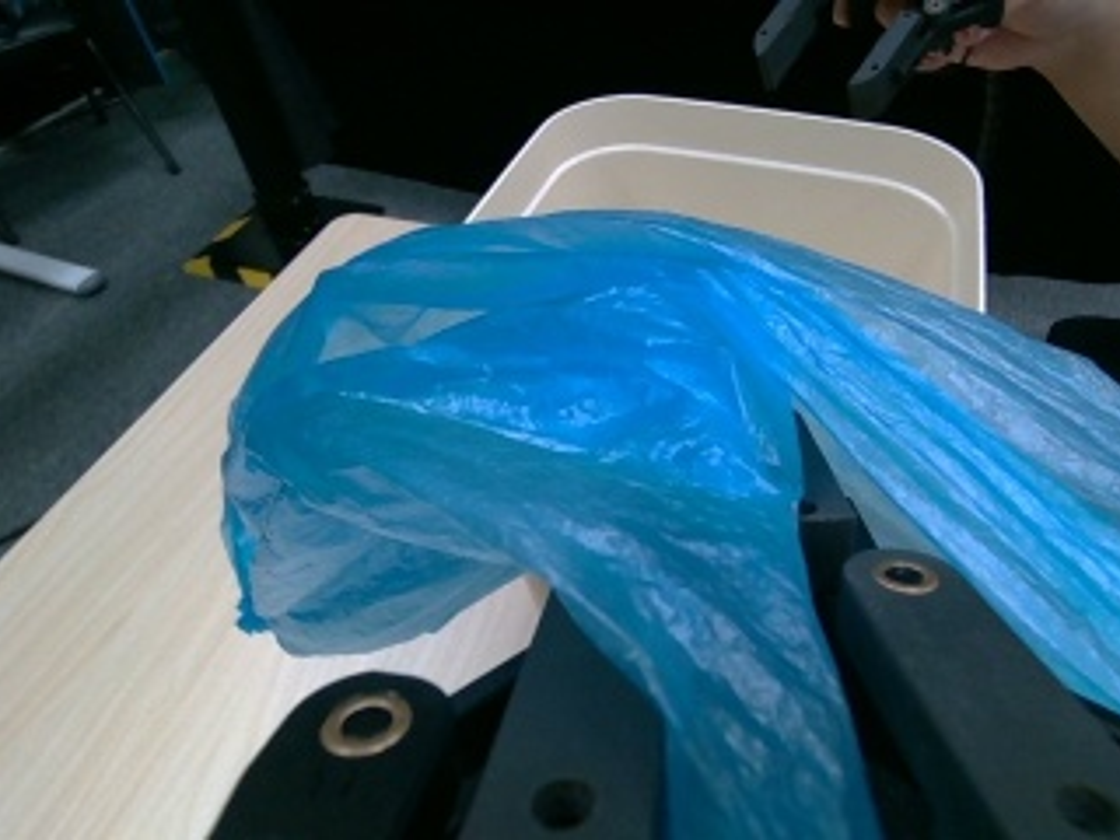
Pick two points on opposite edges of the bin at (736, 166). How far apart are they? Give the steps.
Physical span: about 17.7 cm
Edge pixels: (524, 146), (983, 226)
Span in pixels = sqrt((983 - 524)^2 + (226 - 146)^2) = 466 px
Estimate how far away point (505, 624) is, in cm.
48.1
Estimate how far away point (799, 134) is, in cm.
30.9
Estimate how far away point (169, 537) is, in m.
0.530
